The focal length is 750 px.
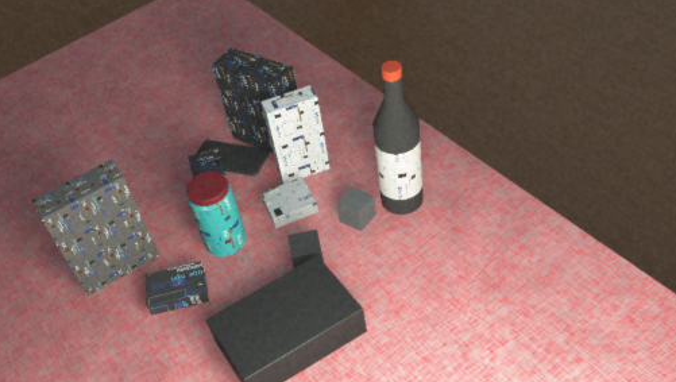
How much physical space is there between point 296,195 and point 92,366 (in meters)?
0.473

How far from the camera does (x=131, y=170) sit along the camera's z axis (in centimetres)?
154.3

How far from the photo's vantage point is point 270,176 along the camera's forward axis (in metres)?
1.483

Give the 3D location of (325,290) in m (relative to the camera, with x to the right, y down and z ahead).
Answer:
(-0.019, 0.158, 1.194)

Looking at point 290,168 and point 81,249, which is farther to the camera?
point 290,168

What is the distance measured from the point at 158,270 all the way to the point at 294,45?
0.686 metres

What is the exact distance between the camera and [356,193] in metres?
1.355

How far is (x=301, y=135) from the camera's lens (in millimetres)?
1394

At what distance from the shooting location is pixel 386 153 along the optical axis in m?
1.271

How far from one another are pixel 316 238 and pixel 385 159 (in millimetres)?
176

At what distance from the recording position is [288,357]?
3.696ft

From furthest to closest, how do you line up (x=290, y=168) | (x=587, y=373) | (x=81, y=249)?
(x=290, y=168) → (x=81, y=249) → (x=587, y=373)

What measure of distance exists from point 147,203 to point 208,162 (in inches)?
6.30

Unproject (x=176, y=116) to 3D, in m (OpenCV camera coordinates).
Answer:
(-0.357, -0.165, 1.648)

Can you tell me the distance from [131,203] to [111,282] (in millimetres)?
176

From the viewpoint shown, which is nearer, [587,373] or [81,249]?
[587,373]

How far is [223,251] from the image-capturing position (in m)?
1.336

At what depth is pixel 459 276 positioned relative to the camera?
1.266 m

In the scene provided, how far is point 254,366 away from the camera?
1.112m

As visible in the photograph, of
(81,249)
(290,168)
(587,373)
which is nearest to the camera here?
(587,373)

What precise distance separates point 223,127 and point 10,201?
1.554 ft

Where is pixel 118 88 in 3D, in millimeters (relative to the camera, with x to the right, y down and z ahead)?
(-518, -243, 1750)
